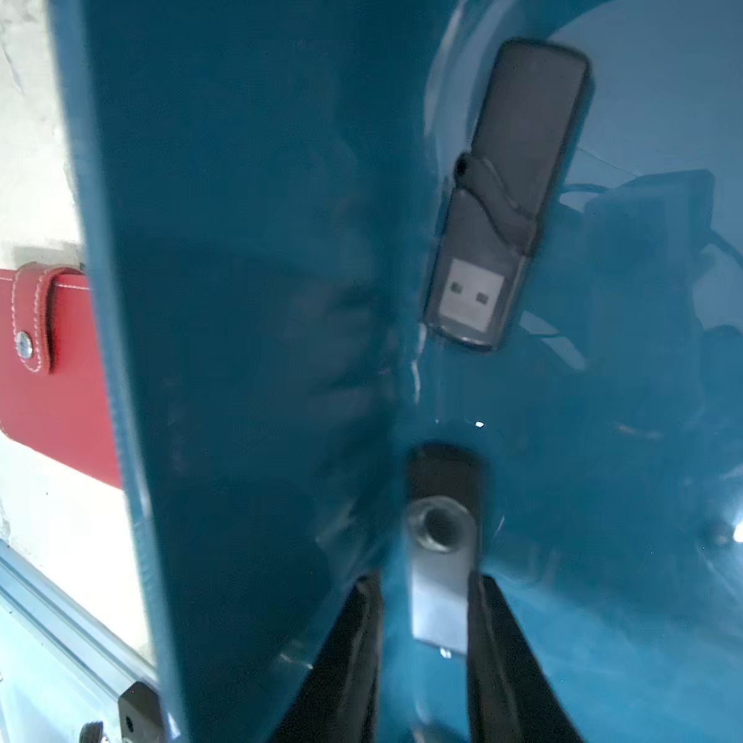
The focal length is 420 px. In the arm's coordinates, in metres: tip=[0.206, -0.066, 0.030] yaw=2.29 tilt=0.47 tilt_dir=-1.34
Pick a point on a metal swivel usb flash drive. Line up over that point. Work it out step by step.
Metal swivel usb flash drive: at (441, 547)
Spot straight below the gripper: (437, 584)
Offset right in the image ≈ 0.001 m
Offset up in the image ≈ 0.010 m
Image right, in the arm's axes = (cos(yaw), sin(yaw)) = (cos(2.29), sin(2.29)) = (-0.659, 0.752)
Image up, in the arm's axes = (-sin(yaw), cos(yaw)) = (-0.752, -0.659)
Move = offset right × image right + offset up × image up = 0.001 × (-0.659, 0.752) + 0.010 × (-0.752, -0.659) = (-0.008, -0.006) m
Goal = tip + move = (0.206, -0.066) + (-0.008, -0.006) = (0.198, -0.072) m
Distance to move = √((-0.008)² + (-0.006)²) = 0.010 m
Lined up before the move (within 0.02 m)? 0.010 < 0.02, so yes
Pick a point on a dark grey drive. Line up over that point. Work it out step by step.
Dark grey drive: at (500, 193)
Spot straight below the gripper: (437, 584)
Offset right in the image ≈ 0.012 m
Offset up in the image ≈ 0.082 m
Image right, in the arm's axes = (cos(yaw), sin(yaw)) = (cos(2.29), sin(2.29)) = (-0.659, 0.752)
Image up, in the arm's axes = (-sin(yaw), cos(yaw)) = (-0.752, -0.659)
Move = offset right × image right + offset up × image up = 0.012 × (-0.659, 0.752) + 0.082 × (-0.752, -0.659) = (-0.070, -0.045) m
Goal = tip + move = (0.206, -0.066) + (-0.070, -0.045) = (0.136, -0.111) m
Distance to move = √((-0.070)² + (-0.045)²) = 0.083 m
Lined up before the move (within 0.02 m)? 0.083 ≥ 0.02, so no
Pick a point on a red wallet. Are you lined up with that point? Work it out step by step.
Red wallet: at (44, 373)
Spot straight below the gripper: (437, 584)
Offset right in the image ≈ -0.153 m
Offset up in the image ≈ 0.033 m
Image right, in the arm's axes = (cos(yaw), sin(yaw)) = (cos(2.29), sin(2.29)) = (-0.659, 0.752)
Image up, in the arm's axes = (-sin(yaw), cos(yaw)) = (-0.752, -0.659)
Move = offset right × image right + offset up × image up = -0.153 × (-0.659, 0.752) + 0.033 × (-0.752, -0.659) = (0.076, -0.137) m
Goal = tip + move = (0.206, -0.066) + (0.076, -0.137) = (0.282, -0.203) m
Distance to move = √(0.076² + (-0.137)²) = 0.157 m
Lined up (within 0.02 m)? 0.157 ≥ 0.02, so no
